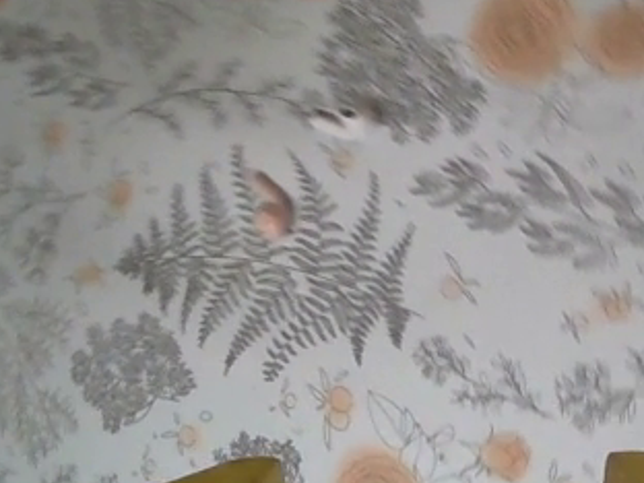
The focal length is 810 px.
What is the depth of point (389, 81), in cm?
33.9
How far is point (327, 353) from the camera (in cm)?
33.6
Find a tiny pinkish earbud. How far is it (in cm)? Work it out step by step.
Location: (271, 205)
Edges: (270, 178), (277, 237)
Size in pixels = √((277 − 270)² + (237 − 178)²) = 59 px
Physical size ≈ 2.7 cm
Depth = focal length × physical size ÷ size in pixels = 810 × 2.7 ÷ 59 = 37.1 cm
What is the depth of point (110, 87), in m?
0.404
